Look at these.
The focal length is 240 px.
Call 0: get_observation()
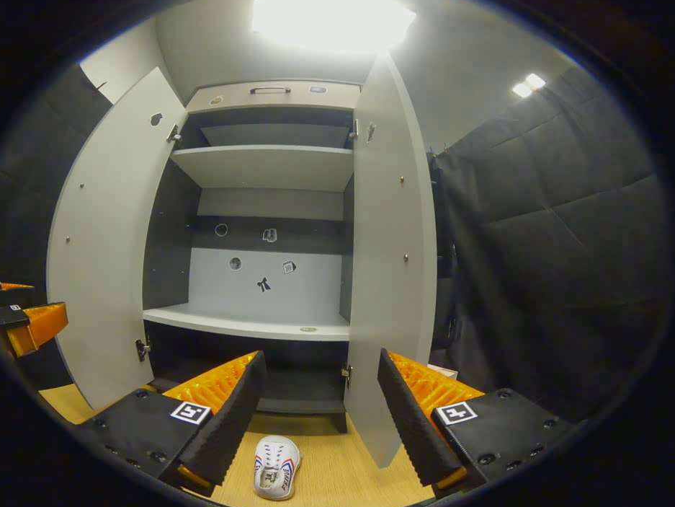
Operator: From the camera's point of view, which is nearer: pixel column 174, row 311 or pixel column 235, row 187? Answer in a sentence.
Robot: Between pixel column 174, row 311 and pixel column 235, row 187, the one closer to the camera is pixel column 174, row 311.
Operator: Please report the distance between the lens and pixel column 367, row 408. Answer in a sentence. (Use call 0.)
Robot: The camera sees pixel column 367, row 408 at a depth of 25.4 cm.
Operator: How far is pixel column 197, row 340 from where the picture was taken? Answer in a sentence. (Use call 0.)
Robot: From where the picture was taken, pixel column 197, row 340 is about 58.8 cm away.
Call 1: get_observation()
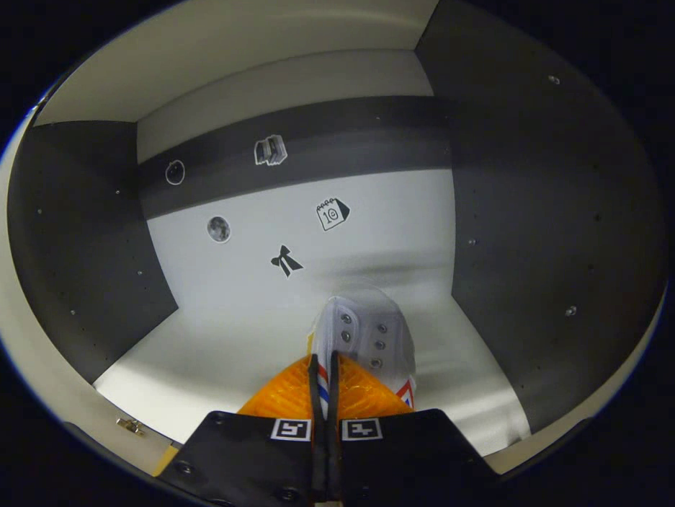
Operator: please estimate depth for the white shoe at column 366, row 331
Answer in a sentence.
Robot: Seen from the camera, the white shoe at column 366, row 331 lies at a depth of 15.5 cm.
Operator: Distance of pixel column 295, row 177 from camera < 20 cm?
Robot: no
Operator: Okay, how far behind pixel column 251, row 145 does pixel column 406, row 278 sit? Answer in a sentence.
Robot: Measured from the camera, pixel column 406, row 278 sits behind pixel column 251, row 145 by 5.7 cm.
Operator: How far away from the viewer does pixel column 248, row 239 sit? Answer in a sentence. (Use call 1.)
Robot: In camera coordinates, pixel column 248, row 239 has a depth of 29.7 cm.
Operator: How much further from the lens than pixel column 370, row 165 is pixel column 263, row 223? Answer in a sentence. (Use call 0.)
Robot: The range offset of pixel column 263, row 223 beyond pixel column 370, row 165 is 33.0 cm.
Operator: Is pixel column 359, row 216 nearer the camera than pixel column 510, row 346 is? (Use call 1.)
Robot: no
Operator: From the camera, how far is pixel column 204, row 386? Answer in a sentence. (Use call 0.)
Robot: The camera sees pixel column 204, row 386 at a depth of 8.2 cm.
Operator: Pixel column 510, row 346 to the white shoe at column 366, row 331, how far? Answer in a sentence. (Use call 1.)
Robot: The segment joining pixel column 510, row 346 and the white shoe at column 366, row 331 has a length of 14.2 cm.
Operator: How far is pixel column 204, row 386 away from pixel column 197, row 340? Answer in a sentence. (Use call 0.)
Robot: The direct distance between pixel column 204, row 386 and pixel column 197, row 340 works out to 67.6 cm.
